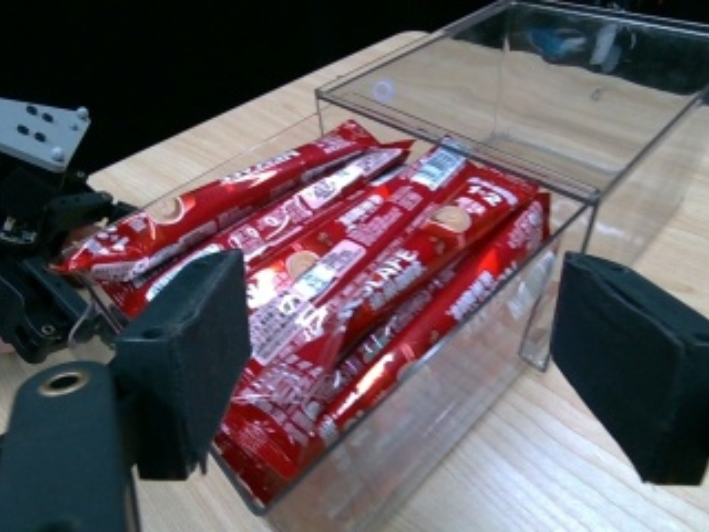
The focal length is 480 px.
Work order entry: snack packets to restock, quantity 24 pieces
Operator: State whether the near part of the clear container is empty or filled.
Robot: It is filled with a pile of wrapped packets.
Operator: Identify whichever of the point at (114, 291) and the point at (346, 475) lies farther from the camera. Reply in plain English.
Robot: The point at (114, 291) is more distant.
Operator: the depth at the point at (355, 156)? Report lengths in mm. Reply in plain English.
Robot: It's about 231 mm away.
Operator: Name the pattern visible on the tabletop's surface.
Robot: Wood grain
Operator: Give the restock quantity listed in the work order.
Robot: 24 pieces
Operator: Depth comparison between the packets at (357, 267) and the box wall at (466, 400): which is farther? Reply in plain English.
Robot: The box wall is more distant.
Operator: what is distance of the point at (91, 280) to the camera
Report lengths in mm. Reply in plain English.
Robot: About 178 mm from the camera.
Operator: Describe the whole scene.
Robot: A clear plastic container sits on a light wooden table, holding a pile of shiny red snack packets at its open end. Two dark gripper fingers reach in from the left and right, and more robot hardware is visible at the left edge. The background behind the table is black.
